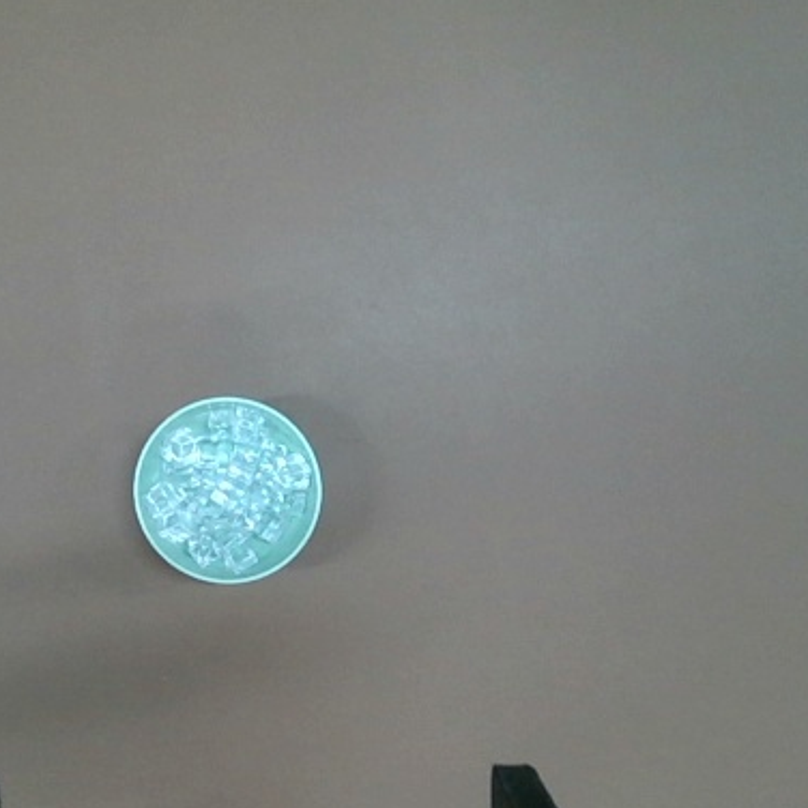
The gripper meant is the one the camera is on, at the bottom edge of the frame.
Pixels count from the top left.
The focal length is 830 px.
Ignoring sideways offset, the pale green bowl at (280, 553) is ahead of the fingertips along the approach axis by 440 mm.
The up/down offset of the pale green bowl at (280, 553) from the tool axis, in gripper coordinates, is 44 mm down.
